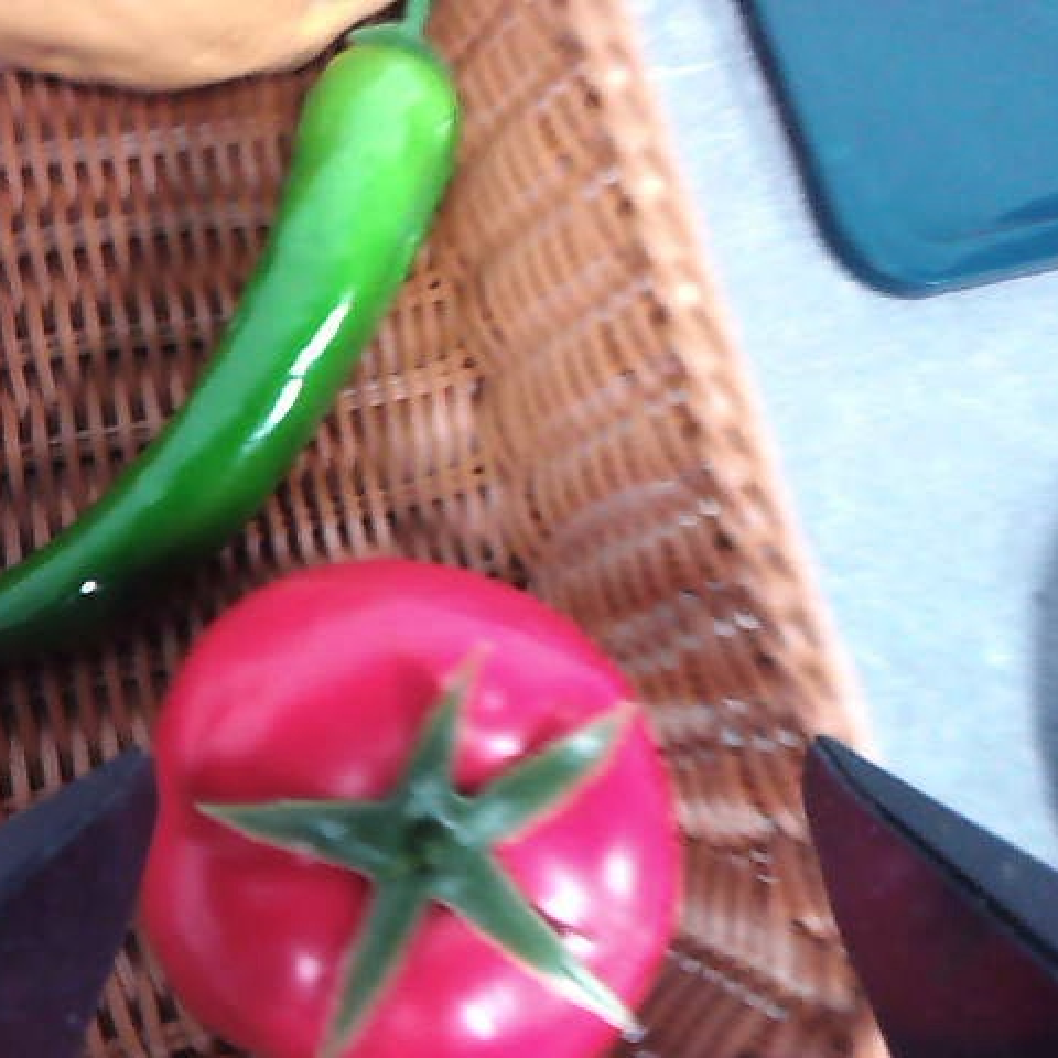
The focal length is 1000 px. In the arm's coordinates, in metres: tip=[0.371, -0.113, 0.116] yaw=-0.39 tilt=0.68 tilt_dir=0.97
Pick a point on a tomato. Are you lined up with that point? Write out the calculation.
Tomato: at (417, 810)
Going straight down, the gripper lands at: (479, 775)
Error right in the picture ≈ -0.008 m
Error up in the picture ≈ -0.004 m
Picture right, in the arm's axes = (cos(yaw), sin(yaw)) = (cos(-0.39), sin(-0.39)) = (0.925, -0.380)
Picture up, in the arm's axes = (-sin(yaw), cos(yaw)) = (0.380, 0.925)
Move = error right × picture right + error up × picture up = -0.008 × (0.925, -0.380) + (-0.004) × (0.380, 0.925) = (-0.009, -0.001) m
Target = tip + move = (0.371, -0.113) + (-0.009, -0.001) = (0.362, -0.114) m
Distance to move = √((-0.009)² + (-0.001)²) = 0.009 m
Lined up (within 0.02 m)? 0.009 < 0.02, so yes
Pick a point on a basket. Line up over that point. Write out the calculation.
Basket: at (644, 422)
Going straight down, the gripper lands at: (479, 775)
Error right in the picture ≈ 0.035 m
Error up in the picture ≈ 0.064 m
Picture right, in the arm's axes = (cos(yaw), sin(yaw)) = (cos(-0.39), sin(-0.39)) = (0.925, -0.380)
Picture up, in the arm's axes = (-sin(yaw), cos(yaw)) = (0.380, 0.925)
Move = error right × picture right + error up × picture up = 0.035 × (0.925, -0.380) + 0.064 × (0.380, 0.925) = (0.057, 0.046) m
Target = tip + move = (0.371, -0.113) + (0.057, 0.046) = (0.428, -0.067) m
Distance to move = √(0.057² + 0.046²) = 0.073 m
Lined up already (within 0.02 m)? 0.073 ≥ 0.02, so no
